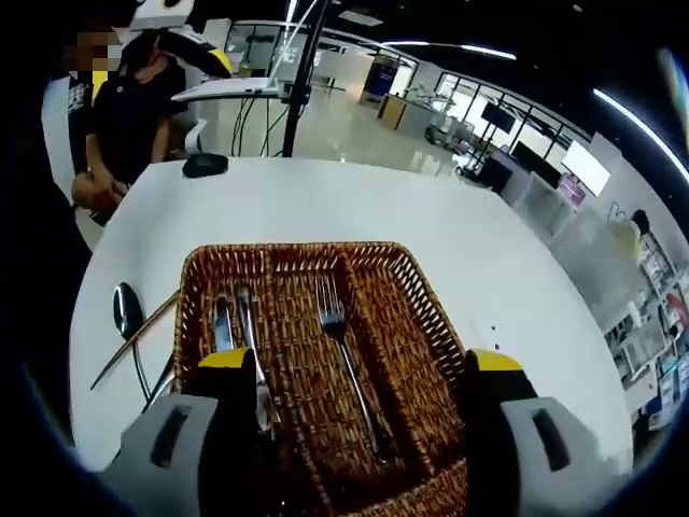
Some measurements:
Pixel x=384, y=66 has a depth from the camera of 480 cm.
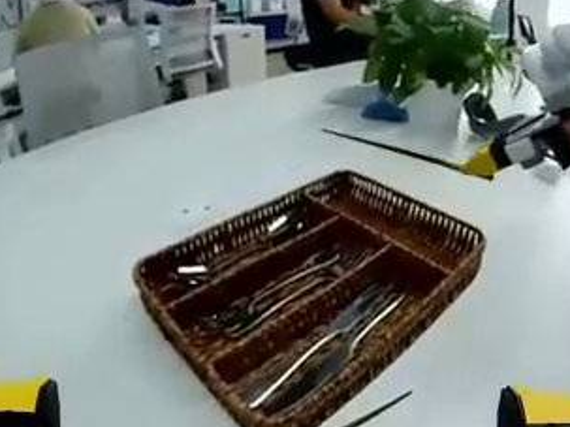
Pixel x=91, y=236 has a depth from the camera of 56 cm.
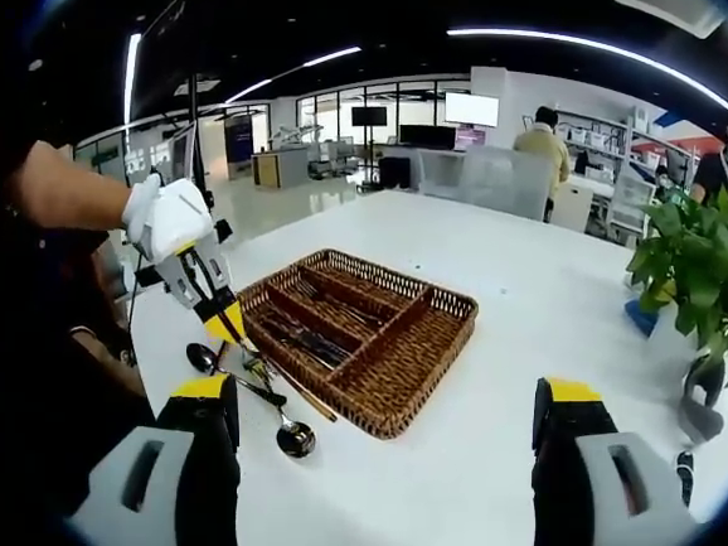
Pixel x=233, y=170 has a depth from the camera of 583 cm.
